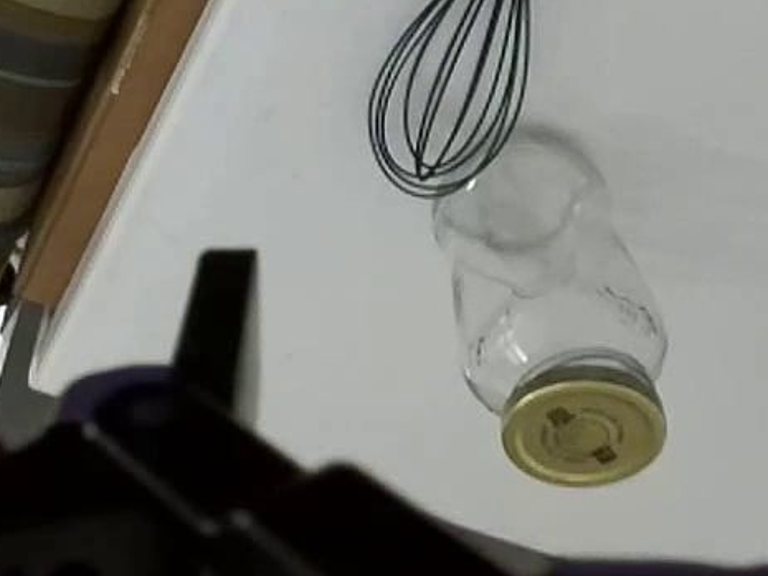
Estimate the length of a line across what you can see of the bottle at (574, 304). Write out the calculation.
Actual size ≈ 8.4 cm
Edges: (460, 353), (640, 276)
Apparent size = √((640 - 460)² + (353 - 276)²) = 196 px
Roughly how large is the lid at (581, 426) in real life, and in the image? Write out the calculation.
Actual size ≈ 6.5 cm
Edges: (502, 426), (664, 426)
Apparent size = 664 - 502 = 162 px
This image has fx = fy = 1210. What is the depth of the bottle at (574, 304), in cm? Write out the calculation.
Depth = focal length × actual size / apparent size = 1210 × 8.4 / 196 = 51.9 cm
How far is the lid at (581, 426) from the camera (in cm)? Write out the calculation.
Depth = focal length × actual size / apparent size = 1210 × 6.5 / 162 = 48.5 cm
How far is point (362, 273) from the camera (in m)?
0.67
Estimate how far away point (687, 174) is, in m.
0.65
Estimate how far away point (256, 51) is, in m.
0.59
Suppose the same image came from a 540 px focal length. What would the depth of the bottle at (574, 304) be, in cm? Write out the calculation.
Depth = focal length × actual size / apparent size = 540 × 8.4 / 196 = 23.1 cm
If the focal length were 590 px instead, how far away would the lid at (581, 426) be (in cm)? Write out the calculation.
Depth = focal length × actual size / apparent size = 590 × 6.5 / 162 = 23.7 cm
